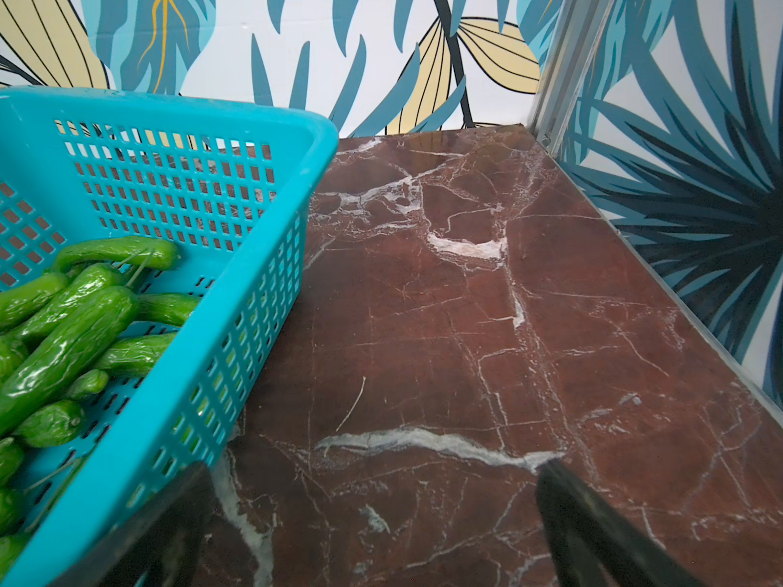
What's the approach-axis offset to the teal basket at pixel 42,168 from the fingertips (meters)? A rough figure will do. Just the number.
0.19
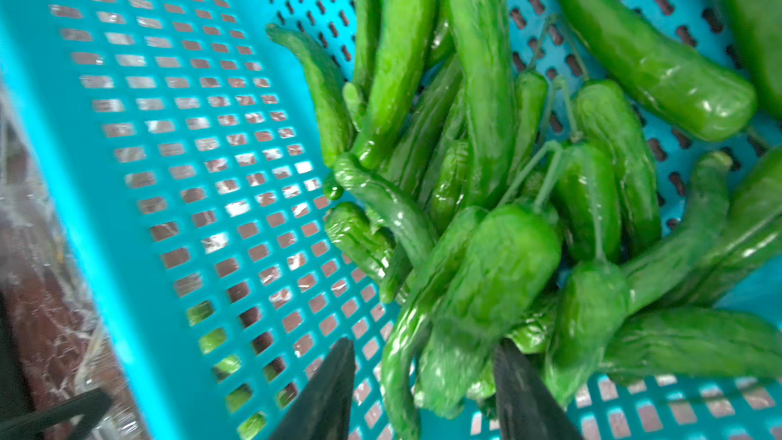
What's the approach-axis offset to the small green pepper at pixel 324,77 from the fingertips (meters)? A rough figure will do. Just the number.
0.11
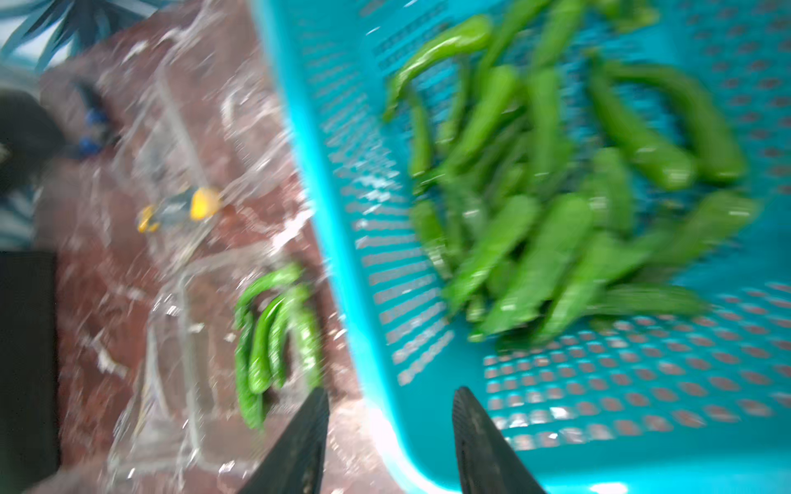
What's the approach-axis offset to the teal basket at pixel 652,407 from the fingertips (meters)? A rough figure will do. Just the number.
0.02
